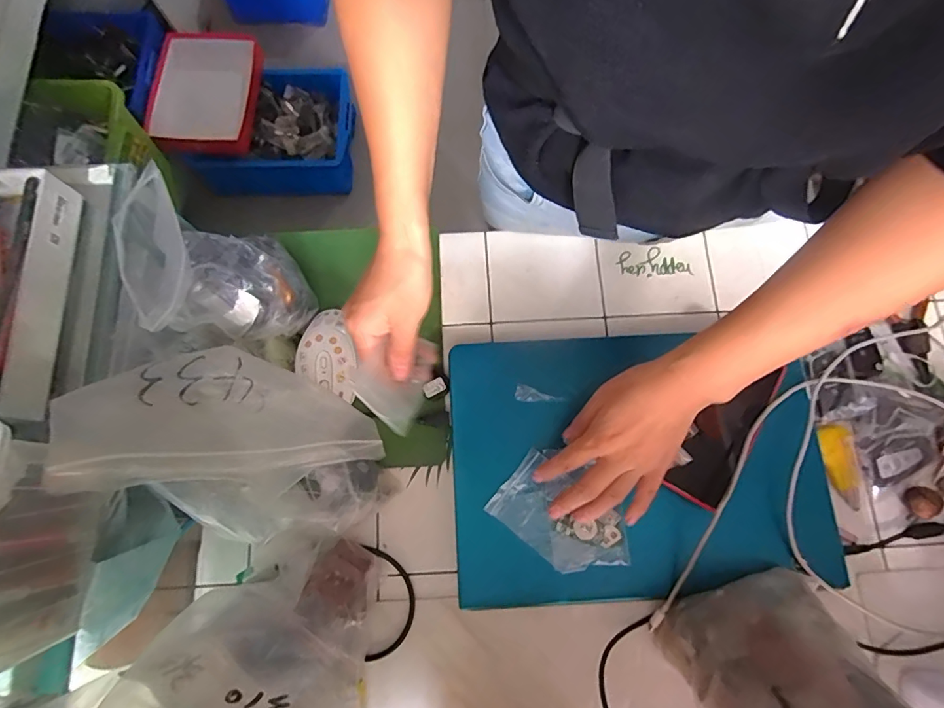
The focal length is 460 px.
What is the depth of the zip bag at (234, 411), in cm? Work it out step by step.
Edges: (44, 461), (378, 432)
Real span ≈ 23.9 cm
Apparent span = sqrt((378 - 44)^2 + (461 - 432)^2) = 335 px
Depth = focal length * real span / apparent span = 460 * 23.9 / 335 = 32.8 cm
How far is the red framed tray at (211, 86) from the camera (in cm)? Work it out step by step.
Edges: (204, 32), (204, 153)
Real span ≈ 31.8 cm
Apparent span = 153 - 32 = 121 px
Depth = focal length * real span / apparent span = 460 * 31.8 / 121 = 120.9 cm
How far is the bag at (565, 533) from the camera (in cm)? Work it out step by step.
Edges: (515, 470), (628, 564)
Real span ≈ 13.1 cm
Apparent span = sqrt((628 - 515)^2 + (564 - 470)^2) = 147 px
Depth = focal length * real span / apparent span = 460 * 13.1 / 147 = 41.0 cm
